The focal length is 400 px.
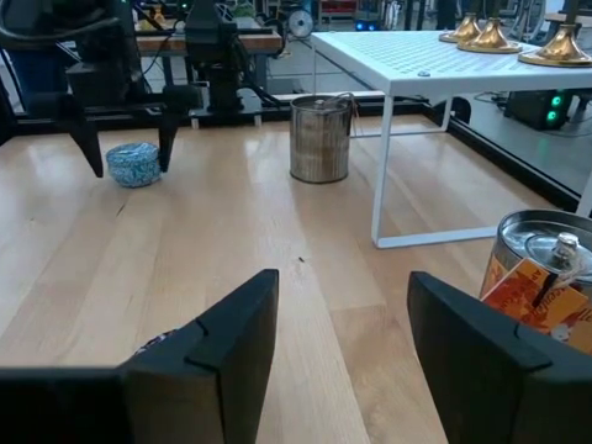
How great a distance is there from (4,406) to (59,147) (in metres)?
0.680

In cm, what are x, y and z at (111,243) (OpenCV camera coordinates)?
(-17.6, 2.1, 38.7)

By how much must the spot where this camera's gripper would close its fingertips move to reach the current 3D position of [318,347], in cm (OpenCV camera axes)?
(0.1, 6.7, 16.3)

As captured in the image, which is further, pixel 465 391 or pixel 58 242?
pixel 58 242

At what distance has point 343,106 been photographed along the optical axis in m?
0.471

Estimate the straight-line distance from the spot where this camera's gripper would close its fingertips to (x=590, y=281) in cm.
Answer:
15.4

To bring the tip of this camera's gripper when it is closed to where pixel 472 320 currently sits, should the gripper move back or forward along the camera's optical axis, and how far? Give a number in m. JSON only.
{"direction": "back", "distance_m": 0.035}

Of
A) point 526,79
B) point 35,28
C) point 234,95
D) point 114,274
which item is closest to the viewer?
point 526,79

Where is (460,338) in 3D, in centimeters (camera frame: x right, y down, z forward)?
(3.2, 2.2, 7.6)

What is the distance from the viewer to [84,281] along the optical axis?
33.8 centimetres

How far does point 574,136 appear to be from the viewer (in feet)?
10.268

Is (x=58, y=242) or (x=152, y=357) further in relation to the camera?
(x=58, y=242)

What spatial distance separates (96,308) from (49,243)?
124 mm

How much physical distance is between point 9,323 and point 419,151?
0.516 meters

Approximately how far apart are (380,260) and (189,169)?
30.0cm

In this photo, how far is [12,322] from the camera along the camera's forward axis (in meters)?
0.299

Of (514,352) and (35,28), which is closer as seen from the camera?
(514,352)

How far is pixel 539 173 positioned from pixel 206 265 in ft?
1.322

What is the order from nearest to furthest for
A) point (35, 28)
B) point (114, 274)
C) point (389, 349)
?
point (389, 349), point (114, 274), point (35, 28)

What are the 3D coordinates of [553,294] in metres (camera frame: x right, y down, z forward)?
(0.129, 0.036, 0.194)

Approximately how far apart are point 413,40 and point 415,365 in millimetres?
406

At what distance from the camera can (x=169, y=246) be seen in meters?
0.381

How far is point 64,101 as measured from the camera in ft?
1.442

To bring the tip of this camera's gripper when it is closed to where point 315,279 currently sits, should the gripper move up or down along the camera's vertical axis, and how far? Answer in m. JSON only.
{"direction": "down", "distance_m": 0.029}

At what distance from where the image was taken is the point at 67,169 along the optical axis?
0.540m

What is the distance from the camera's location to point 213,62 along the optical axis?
25.73 inches

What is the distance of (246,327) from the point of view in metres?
0.073
